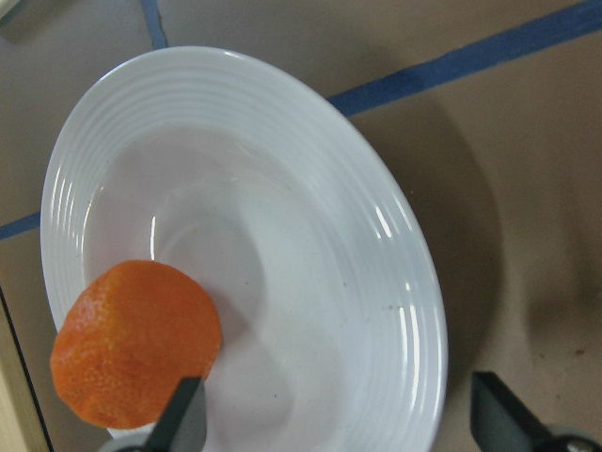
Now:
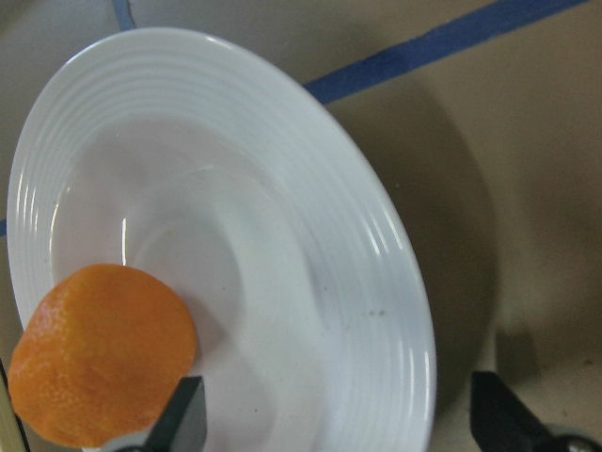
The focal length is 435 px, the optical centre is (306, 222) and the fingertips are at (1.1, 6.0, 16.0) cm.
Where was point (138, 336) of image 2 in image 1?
[173, 327]
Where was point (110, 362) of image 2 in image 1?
[150, 350]
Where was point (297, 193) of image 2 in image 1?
[322, 196]
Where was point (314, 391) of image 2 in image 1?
[332, 377]
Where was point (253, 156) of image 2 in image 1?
[277, 160]
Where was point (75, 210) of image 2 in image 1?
[107, 209]
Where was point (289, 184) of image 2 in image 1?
[312, 185]
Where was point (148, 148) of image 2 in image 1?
[178, 152]
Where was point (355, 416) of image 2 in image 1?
[373, 398]
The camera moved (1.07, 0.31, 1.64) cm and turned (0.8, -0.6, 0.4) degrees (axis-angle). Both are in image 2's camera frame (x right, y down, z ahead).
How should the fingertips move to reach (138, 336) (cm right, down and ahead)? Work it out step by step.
Same point in image 1: (173, 327)
Lens distortion: small
Without the rotation = (173, 327) rotated by (-0.8, 0.6, -0.4) degrees = (178, 334)
Parallax in x = 178 - 138 = 40 px
Pixels from centre = 178 - 306 = -128 px
Depth = (focal length · move right - pixels from centre · move ahead) / parallax = (435 · 1.07 - (-128) · 1.64) / 40 = (465.45 - (-209.92)) / 40 = 675.37 / 40 = 16.9 cm
Right of the camera = (x - centre x) · depth / focal length = (138 - 306) · 16.9 / 435 = -6.5 cm
Down from the camera = (y - centre y) · depth / focal length = (336 - 222) · 16.9 / 435 = 4.4 cm
From the fingertips = (right, down, depth) - fingertips = (-6.5, 4.4, 16.9) - (1.1, 6.0, 16.0) = (-7.6, -1.6, 0.9) cm
Would closing now pinch that exact spot? no
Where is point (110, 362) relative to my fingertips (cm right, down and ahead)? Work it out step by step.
Same point in image 1: (150, 350)
Lens distortion: small
Without the rotation = (150, 350) rotated by (-0.8, 0.6, -0.4) degrees = (155, 357)
Parallax in x = 155 - 110 = 45 px
Pixels from centre = 155 - 306 = -151 px
Depth = (focal length · move right - pixels from centre · move ahead) / parallax = (435 · 1.07 - (-151) · 1.64) / 45 = (465.45 - (-247.64)) / 45 = 713.09 / 45 = 15.8 cm
Right of the camera = (x - centre x) · depth / focal length = (110 - 306) · 15.8 / 435 = -7.1 cm
Down from the camera = (y - centre y) · depth / focal length = (362 - 222) · 15.8 / 435 = 5.1 cm
From the fingertips = (right, down, depth) - fingertips = (-7.1, 5.1, 15.8) - (1.1, 6.0, 16.0) = (-8.2, -0.9, -0.2) cm
Would closing now pinch that exact spot? no
